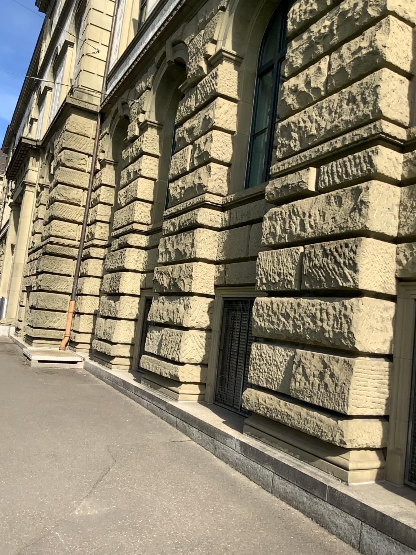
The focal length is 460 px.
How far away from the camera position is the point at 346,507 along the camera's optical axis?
3451 mm

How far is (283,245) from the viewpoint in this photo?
4824 millimetres

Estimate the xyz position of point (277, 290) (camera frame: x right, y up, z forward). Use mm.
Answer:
(731, -198, 4805)

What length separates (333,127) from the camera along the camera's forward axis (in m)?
4.55

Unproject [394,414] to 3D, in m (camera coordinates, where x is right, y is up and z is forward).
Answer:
(1.55, -1.18, 3.83)

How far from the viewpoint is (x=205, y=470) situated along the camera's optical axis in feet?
14.5

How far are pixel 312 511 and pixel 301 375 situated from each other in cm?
113

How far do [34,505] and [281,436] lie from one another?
2.32 metres

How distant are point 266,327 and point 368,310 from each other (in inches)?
51.2

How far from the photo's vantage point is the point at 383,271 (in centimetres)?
393

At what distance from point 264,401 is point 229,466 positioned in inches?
28.5

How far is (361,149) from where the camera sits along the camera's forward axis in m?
4.24

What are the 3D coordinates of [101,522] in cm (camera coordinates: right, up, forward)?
(-75, -179, 329)

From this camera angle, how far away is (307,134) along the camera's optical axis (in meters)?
4.89

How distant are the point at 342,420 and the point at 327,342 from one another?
66cm

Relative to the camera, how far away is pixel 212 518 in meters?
3.52

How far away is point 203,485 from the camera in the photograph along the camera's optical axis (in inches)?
161
